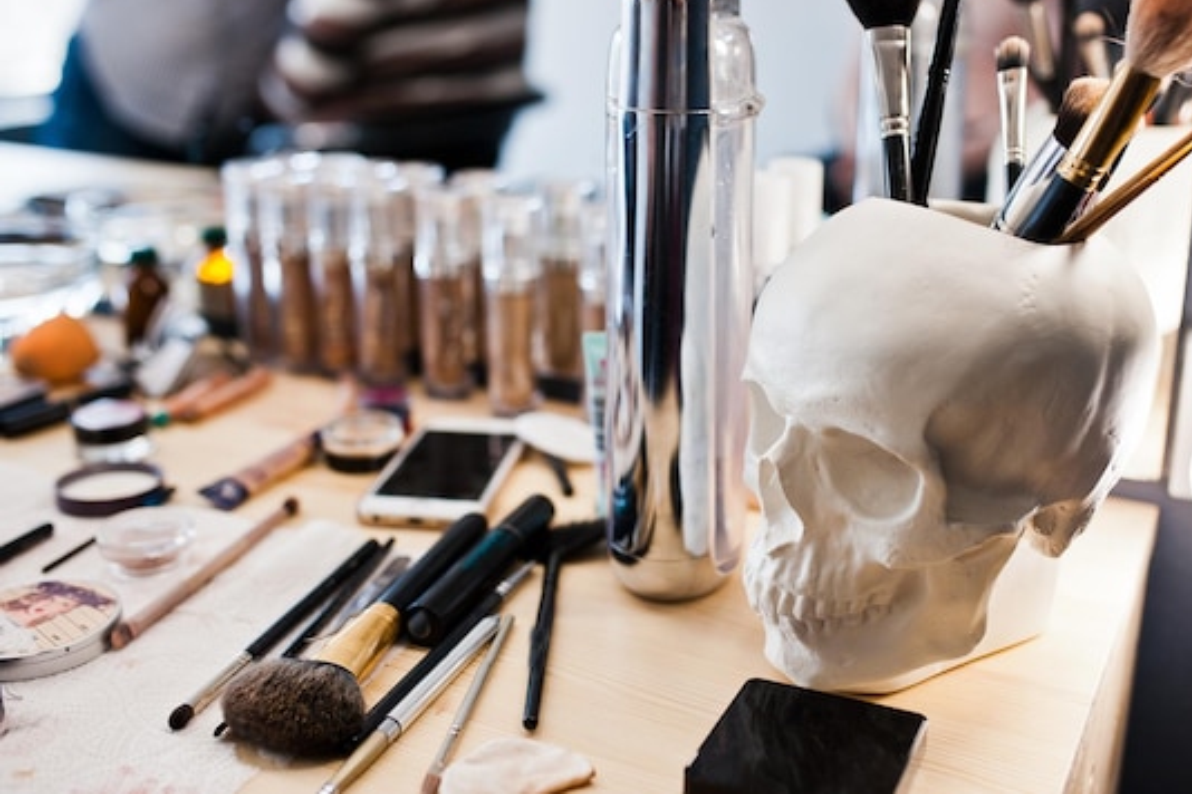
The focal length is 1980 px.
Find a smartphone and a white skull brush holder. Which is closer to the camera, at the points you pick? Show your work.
Smartphone: pixel (443, 473), depth ≈ 96.9 cm
White skull brush holder: pixel (931, 436), depth ≈ 72.2 cm
Depths: 72.2 < 96.9
Closer: white skull brush holder
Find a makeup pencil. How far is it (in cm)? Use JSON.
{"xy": [273, 634], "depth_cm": 82.6}
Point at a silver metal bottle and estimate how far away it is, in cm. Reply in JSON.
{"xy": [677, 270], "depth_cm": 83.1}
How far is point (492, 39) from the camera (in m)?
1.17
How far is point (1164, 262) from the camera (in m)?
0.92
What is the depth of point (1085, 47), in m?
0.94
